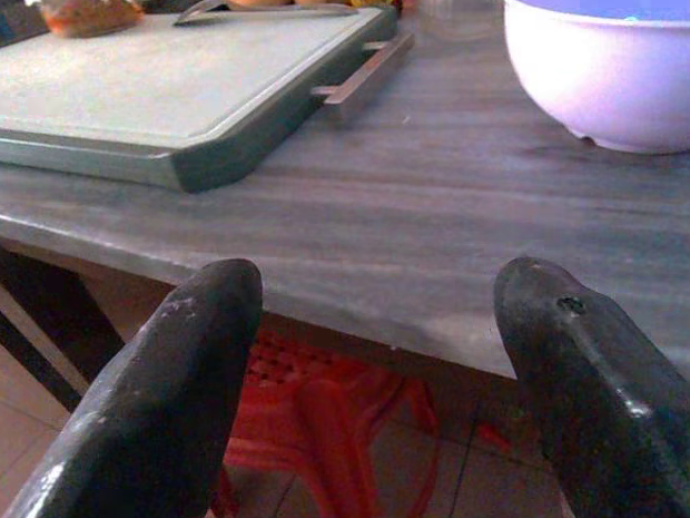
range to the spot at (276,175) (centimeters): 23.1
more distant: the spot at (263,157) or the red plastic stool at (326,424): red plastic stool at (326,424)
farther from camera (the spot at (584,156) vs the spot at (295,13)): spot at (295,13)
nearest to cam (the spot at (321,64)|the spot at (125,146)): spot at (125,146)
